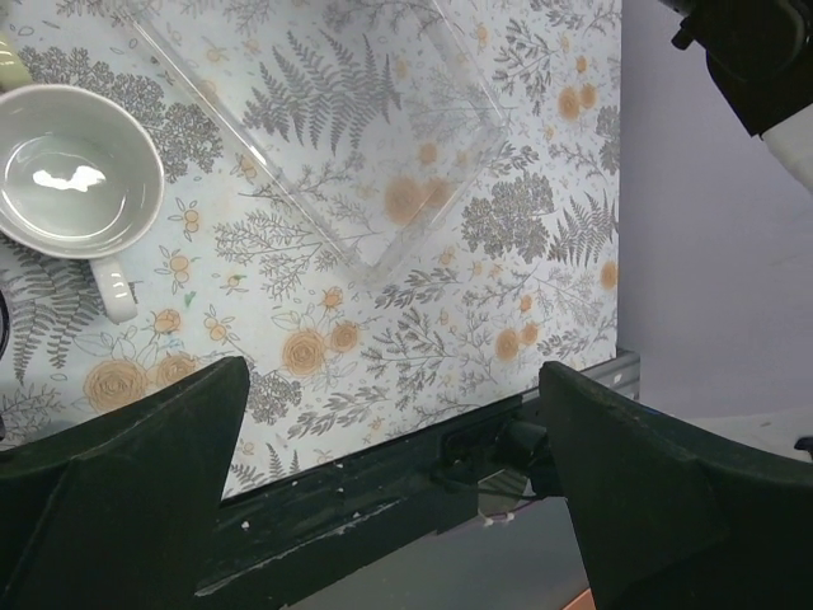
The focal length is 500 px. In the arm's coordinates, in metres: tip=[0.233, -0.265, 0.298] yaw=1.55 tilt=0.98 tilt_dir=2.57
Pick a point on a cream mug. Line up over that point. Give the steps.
Cream mug: pixel (83, 170)
Where the gripper would land: (166, 305)
Offset right in the image ≈ -0.051 m
Offset up in the image ≈ 0.092 m
Image right, in the arm's axes = (cos(yaw), sin(yaw)) = (cos(1.55), sin(1.55)) = (0.021, 1.000)
Image up, in the arm's axes = (-sin(yaw), cos(yaw)) = (-1.000, 0.021)
Move = offset right × image right + offset up × image up = -0.051 × (0.021, 1.000) + 0.092 × (-1.000, 0.021) = (-0.093, -0.049) m
Goal = tip + move = (0.233, -0.265) + (-0.093, -0.049) = (0.140, -0.314) m
Distance to move = √((-0.093)² + (-0.049)²) = 0.105 m
Lined up already (within 0.02 m)? 0.105 ≥ 0.02, so no
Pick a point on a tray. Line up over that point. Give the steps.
Tray: pixel (357, 102)
Where the gripper would land: (166, 305)
Offset right in the image ≈ 0.160 m
Offset up in the image ≈ 0.175 m
Image right, in the arm's axes = (cos(yaw), sin(yaw)) = (cos(1.55), sin(1.55)) = (0.021, 1.000)
Image up, in the arm's axes = (-sin(yaw), cos(yaw)) = (-1.000, 0.021)
Move = offset right × image right + offset up × image up = 0.160 × (0.021, 1.000) + 0.175 × (-1.000, 0.021) = (-0.172, 0.164) m
Goal = tip + move = (0.233, -0.265) + (-0.172, 0.164) = (0.061, -0.101) m
Distance to move = √((-0.172)² + 0.164²) = 0.238 m
Lined up already (within 0.02 m)? 0.238 ≥ 0.02, so no
